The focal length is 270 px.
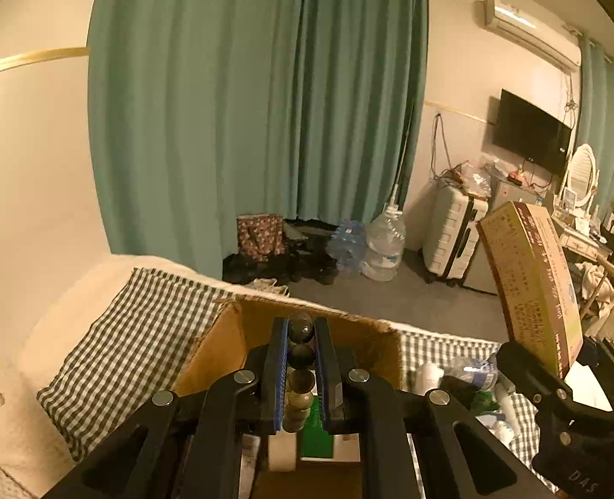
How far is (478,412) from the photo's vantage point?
29.8 cm

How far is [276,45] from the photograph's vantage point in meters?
1.259

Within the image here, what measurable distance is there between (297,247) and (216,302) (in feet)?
4.373

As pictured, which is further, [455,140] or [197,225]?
[455,140]

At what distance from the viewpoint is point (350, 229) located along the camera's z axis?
1.696m

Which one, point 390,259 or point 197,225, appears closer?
point 197,225

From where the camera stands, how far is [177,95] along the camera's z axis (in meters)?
0.691

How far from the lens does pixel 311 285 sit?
1.500 meters

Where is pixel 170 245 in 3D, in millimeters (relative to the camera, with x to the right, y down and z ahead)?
(-507, -19, 891)

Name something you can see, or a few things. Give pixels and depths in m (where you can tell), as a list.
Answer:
- open cardboard box [222,350]: 0.310 m
- dark bead bracelet [300,364]
- white roll [282,449]

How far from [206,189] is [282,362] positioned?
1061 mm

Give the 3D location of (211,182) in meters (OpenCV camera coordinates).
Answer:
(-0.404, -0.286, 1.052)

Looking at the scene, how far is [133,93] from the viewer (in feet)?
1.717

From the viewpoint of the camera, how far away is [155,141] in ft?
2.265

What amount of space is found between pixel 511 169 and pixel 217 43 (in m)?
1.977

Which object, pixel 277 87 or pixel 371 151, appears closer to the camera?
pixel 277 87

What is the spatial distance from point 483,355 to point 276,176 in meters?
1.691

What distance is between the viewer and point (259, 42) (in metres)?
1.082
